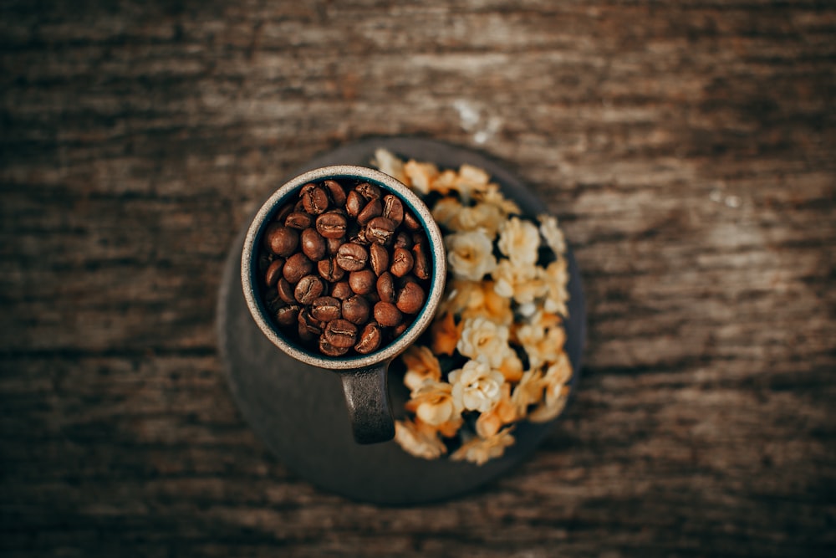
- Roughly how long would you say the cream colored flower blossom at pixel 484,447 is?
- roughly 0.025m
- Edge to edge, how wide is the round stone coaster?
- roughly 0.154m
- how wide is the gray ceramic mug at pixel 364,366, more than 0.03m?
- yes
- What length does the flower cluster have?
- roughly 0.109m
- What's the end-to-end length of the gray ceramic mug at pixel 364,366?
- roughly 0.086m
